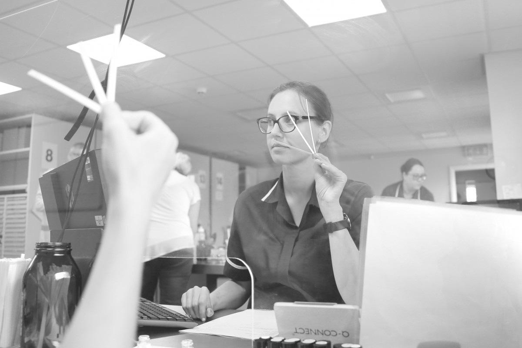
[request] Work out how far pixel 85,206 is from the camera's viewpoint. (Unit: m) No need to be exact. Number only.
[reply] 1.48
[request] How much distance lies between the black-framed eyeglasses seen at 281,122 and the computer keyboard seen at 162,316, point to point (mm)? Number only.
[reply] 566
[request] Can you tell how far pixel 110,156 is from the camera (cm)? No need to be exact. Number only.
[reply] 84
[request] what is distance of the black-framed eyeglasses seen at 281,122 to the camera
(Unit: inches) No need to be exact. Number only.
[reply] 59
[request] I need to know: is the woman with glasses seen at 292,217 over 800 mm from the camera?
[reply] yes
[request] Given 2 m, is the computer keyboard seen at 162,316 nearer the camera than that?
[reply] yes
